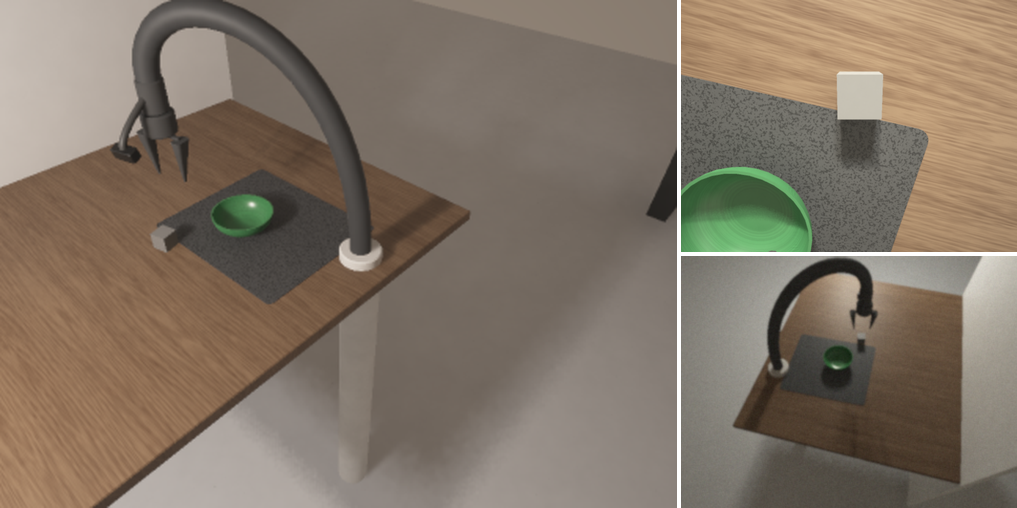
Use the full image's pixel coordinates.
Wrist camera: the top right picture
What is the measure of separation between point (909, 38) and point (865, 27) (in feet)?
0.135

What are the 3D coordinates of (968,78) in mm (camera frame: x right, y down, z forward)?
(112, -45, 224)

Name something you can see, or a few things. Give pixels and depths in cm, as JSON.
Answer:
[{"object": "bowl", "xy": [743, 213], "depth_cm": 26.5}, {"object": "block", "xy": [859, 95], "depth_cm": 19.4}]

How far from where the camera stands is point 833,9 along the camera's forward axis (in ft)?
0.691

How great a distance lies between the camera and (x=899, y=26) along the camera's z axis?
213 millimetres

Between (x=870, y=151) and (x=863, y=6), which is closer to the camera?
(x=863, y=6)

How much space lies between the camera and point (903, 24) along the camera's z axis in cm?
21.3

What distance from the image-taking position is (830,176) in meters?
0.254

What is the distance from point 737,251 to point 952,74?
0.961 feet

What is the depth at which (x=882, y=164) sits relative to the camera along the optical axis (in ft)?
0.817

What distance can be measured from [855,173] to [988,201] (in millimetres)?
149

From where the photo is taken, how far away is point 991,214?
265mm

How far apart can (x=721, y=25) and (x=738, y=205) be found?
18.3cm

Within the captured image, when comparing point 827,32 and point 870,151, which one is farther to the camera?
point 870,151

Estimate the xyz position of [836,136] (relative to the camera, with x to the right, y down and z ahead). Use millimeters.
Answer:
(-12, 11, 242)

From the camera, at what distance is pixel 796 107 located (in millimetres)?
234

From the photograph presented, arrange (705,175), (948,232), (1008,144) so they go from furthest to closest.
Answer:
(948,232) > (1008,144) > (705,175)

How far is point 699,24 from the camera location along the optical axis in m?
0.217
